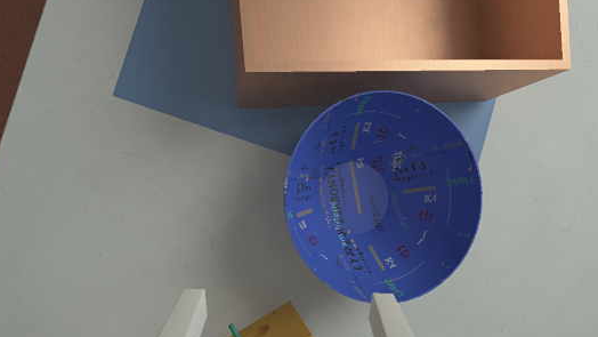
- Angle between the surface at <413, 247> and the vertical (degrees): 35°
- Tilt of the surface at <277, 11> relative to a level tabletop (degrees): 0°
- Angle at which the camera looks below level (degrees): 77°
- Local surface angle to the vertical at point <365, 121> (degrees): 33°
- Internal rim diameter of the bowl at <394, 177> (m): 0.180 metres
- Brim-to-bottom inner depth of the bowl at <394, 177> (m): 0.084 metres
